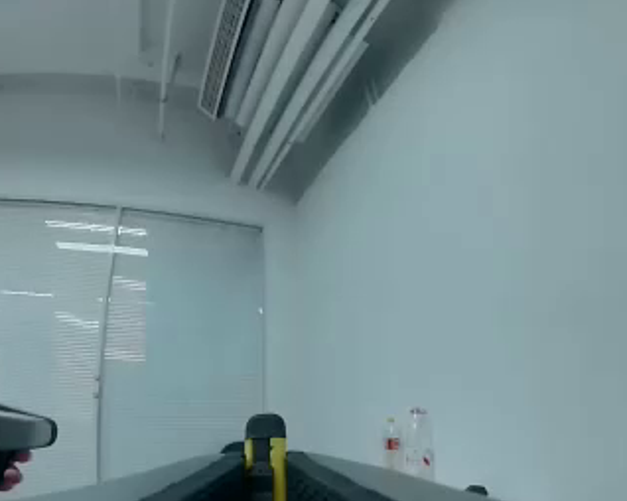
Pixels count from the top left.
Depth of pixel (x=243, y=131) from the viewer? I need it in feet.
Answer: 8.4
In this image, which is closer: pixel (x=466, y=152) or pixel (x=99, y=421)?
Answer: pixel (x=466, y=152)
how far is pixel (x=184, y=91) from pixel (x=320, y=269) in real life
I need it in feet.
Answer: 6.5
From this vantage point, how far off is pixel (x=170, y=233)? I need it in feet.
Answer: 6.7
How far from the camera would you say pixel (x=184, y=91) is? I need it in feet.
Answer: 8.0
